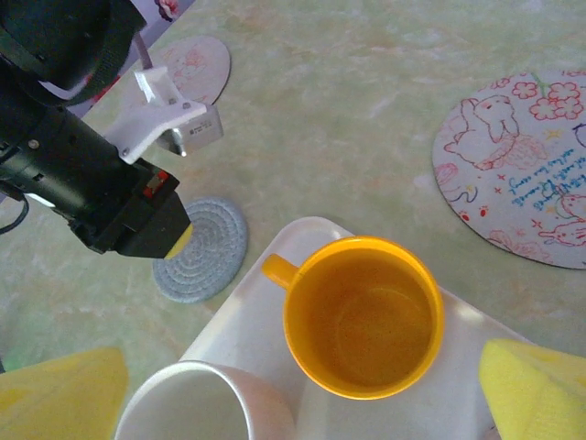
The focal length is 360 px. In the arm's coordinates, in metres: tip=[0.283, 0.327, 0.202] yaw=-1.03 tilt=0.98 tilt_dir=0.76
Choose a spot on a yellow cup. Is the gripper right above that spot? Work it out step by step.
Yellow cup: pixel (363, 313)
Spot straight below the gripper: (363, 384)
Gap right in the image ≈ -0.011 m
Gap up in the image ≈ 0.054 m
Image right, in the arm's axes = (cos(yaw), sin(yaw)) = (cos(-1.03), sin(-1.03)) = (0.515, -0.857)
Image up, in the arm's axes = (-sin(yaw), cos(yaw)) = (0.857, 0.515)
Move = gap right · image right + gap up · image up = -0.011 · (0.515, -0.857) + 0.054 · (0.857, 0.515) = (0.041, 0.037) m
Target = tip + move = (0.283, 0.327) + (0.041, 0.037) = (0.324, 0.364) m
Length of the move = √(0.041² + 0.037²) = 0.055 m
Lined up (within 0.02 m)? 0.055 ≥ 0.02, so no
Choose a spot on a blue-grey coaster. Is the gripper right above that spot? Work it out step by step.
Blue-grey coaster: pixel (208, 263)
Spot straight below the gripper: (363, 384)
Gap right in the image ≈ -0.151 m
Gap up in the image ≈ 0.118 m
Image right, in the arm's axes = (cos(yaw), sin(yaw)) = (cos(-1.03), sin(-1.03)) = (0.515, -0.857)
Image up, in the arm's axes = (-sin(yaw), cos(yaw)) = (0.857, 0.515)
Move = gap right · image right + gap up · image up = -0.151 · (0.515, -0.857) + 0.118 · (0.857, 0.515) = (0.023, 0.190) m
Target = tip + move = (0.283, 0.327) + (0.023, 0.190) = (0.306, 0.517) m
Length of the move = √(0.023² + 0.190²) = 0.191 m
Lined up (within 0.02 m)? 0.191 ≥ 0.02, so no
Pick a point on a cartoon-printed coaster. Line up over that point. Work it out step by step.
Cartoon-printed coaster: pixel (509, 147)
Spot straight below the gripper: (363, 384)
Gap right in the image ≈ 0.125 m
Gap up in the image ≈ 0.178 m
Image right, in the arm's axes = (cos(yaw), sin(yaw)) = (cos(-1.03), sin(-1.03)) = (0.515, -0.857)
Image up, in the arm's axes = (-sin(yaw), cos(yaw)) = (0.857, 0.515)
Move = gap right · image right + gap up · image up = 0.125 · (0.515, -0.857) + 0.178 · (0.857, 0.515) = (0.217, -0.015) m
Target = tip + move = (0.283, 0.327) + (0.217, -0.015) = (0.500, 0.312) m
Length of the move = √(0.217² + (-0.015)²) = 0.218 m
Already lined up (within 0.02 m)? 0.218 ≥ 0.02, so no
